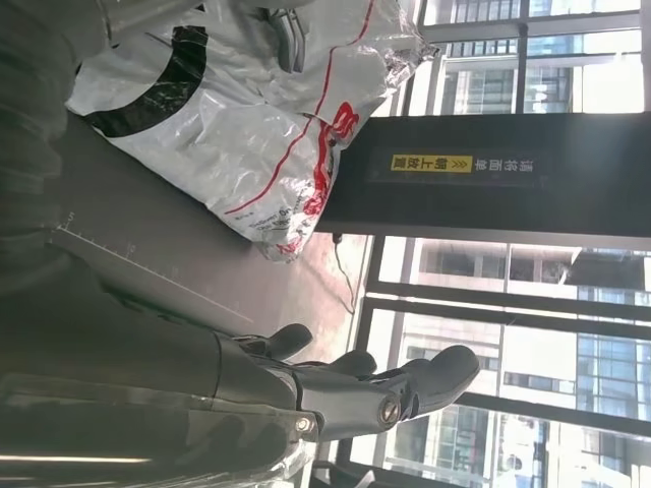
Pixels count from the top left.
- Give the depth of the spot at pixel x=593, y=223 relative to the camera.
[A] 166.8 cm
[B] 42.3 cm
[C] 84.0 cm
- [B]
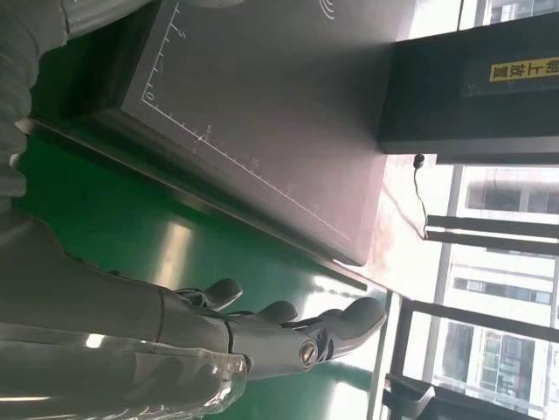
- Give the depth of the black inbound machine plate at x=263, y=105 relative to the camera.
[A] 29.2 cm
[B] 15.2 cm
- [A]
